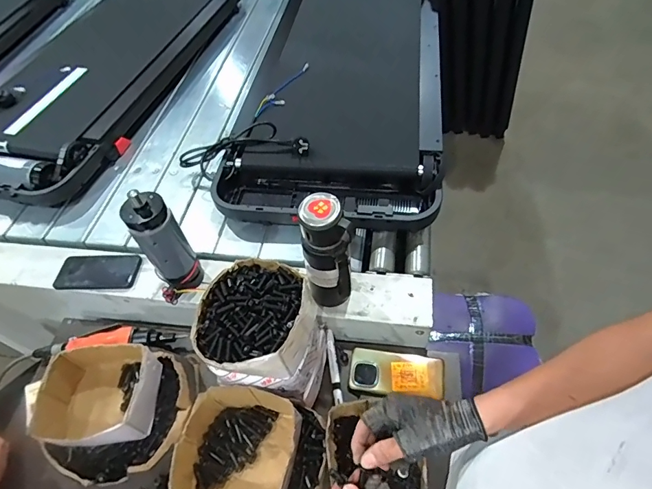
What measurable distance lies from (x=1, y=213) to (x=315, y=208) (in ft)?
2.776

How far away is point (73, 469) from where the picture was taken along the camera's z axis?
2.027 feet

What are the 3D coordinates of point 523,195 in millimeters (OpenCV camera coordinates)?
(810, -201, 1663)

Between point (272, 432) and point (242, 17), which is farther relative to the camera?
point (242, 17)

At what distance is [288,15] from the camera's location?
4.193ft

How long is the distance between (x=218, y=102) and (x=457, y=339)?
3.026 feet

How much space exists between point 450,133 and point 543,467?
194.4cm

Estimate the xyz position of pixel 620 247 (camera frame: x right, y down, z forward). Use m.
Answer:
(1.140, 0.012, 1.571)

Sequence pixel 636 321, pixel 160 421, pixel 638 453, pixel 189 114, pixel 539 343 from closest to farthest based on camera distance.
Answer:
1. pixel 638 453
2. pixel 636 321
3. pixel 160 421
4. pixel 189 114
5. pixel 539 343

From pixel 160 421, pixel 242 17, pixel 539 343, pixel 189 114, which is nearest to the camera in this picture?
pixel 160 421

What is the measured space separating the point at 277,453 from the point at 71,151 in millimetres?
805

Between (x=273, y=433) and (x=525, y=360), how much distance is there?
0.765 metres

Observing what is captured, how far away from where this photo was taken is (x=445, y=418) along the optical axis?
0.442 metres

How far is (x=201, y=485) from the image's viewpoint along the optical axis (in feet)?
1.854

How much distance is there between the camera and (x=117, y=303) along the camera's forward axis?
0.827m

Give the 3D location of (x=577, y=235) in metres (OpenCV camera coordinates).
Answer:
(1.008, -0.037, 1.630)

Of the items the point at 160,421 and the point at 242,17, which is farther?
the point at 242,17

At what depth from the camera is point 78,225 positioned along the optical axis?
91.9 cm

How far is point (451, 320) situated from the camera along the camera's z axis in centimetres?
115.5

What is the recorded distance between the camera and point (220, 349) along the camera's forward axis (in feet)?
1.707

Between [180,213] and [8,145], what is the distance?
48.0cm

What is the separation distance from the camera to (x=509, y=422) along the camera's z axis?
43.1 centimetres
